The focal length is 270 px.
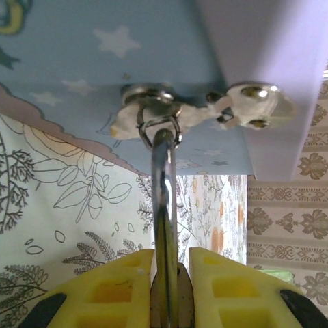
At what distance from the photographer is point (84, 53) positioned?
0.147 ft

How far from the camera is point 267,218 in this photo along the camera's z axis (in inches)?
26.03

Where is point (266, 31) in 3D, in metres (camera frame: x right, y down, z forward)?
(0.014, -0.019, 0.037)

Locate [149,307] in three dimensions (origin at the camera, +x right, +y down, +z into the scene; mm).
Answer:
(-4, 34, 63)

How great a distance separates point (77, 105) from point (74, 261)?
0.060 meters

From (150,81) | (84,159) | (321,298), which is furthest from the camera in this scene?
(321,298)

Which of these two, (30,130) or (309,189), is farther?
(309,189)

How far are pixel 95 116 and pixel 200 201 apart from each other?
197mm

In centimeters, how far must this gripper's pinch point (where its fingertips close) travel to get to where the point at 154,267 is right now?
1.6

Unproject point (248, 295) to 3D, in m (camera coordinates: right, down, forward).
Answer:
(0.023, 0.035, 0.070)

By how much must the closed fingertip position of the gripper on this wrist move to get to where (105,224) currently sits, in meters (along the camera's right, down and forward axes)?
(-0.028, -0.009, 0.019)

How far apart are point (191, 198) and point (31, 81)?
0.610 feet

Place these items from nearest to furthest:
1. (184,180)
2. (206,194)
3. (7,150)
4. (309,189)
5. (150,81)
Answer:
1. (150,81)
2. (7,150)
3. (184,180)
4. (206,194)
5. (309,189)

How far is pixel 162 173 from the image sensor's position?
0.189 feet

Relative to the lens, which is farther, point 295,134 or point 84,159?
point 84,159

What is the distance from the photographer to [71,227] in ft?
0.310

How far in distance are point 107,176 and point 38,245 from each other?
0.137 feet

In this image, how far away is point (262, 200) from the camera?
2.221 ft

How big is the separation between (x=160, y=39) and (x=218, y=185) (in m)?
0.302

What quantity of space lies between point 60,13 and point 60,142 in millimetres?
59

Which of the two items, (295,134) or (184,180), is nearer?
(295,134)

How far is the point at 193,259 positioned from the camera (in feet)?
0.263

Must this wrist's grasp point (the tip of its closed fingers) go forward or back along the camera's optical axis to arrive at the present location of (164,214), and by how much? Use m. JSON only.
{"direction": "back", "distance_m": 0.036}

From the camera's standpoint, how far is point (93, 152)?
0.103 metres

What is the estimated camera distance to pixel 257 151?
8.4cm

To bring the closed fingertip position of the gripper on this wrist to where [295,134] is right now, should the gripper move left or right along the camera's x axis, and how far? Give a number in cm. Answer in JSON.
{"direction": "right", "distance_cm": 3.0}

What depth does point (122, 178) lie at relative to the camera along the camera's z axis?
0.126 meters
